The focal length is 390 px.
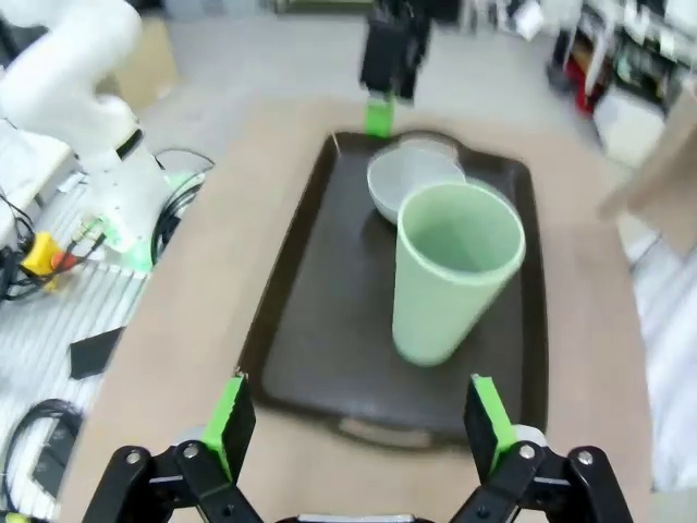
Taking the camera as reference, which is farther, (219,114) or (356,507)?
(219,114)

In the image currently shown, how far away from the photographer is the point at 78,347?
0.511 m

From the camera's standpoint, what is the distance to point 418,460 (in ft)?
1.050

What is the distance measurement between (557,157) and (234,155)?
19.90 inches

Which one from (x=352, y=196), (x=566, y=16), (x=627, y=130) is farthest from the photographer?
(x=566, y=16)

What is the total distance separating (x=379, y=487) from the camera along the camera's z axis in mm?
307

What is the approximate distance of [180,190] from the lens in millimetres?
670

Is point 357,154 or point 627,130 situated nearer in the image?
point 357,154

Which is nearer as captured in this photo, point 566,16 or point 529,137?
point 529,137

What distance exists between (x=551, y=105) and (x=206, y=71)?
7.823 feet

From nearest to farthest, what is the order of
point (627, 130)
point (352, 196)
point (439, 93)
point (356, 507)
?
point (356, 507) < point (352, 196) < point (627, 130) < point (439, 93)

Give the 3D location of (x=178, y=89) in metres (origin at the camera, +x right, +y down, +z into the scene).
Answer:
(-1.181, -1.258, 2.313)

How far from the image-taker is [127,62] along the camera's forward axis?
6.353 ft

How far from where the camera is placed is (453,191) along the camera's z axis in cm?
28.0

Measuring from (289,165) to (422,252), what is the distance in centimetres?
29.0

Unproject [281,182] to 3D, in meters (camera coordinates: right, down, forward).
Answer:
(-0.094, -0.124, 0.517)

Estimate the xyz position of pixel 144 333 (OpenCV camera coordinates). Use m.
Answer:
(-0.227, 0.065, 0.389)

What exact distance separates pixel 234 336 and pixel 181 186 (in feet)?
1.363

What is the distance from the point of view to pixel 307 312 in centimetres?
40.2

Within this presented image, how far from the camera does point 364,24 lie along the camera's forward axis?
2.838 m

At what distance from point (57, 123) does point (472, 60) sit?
2.806 m

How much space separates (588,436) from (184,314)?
444 millimetres

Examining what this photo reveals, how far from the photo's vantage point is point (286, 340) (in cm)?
38.3
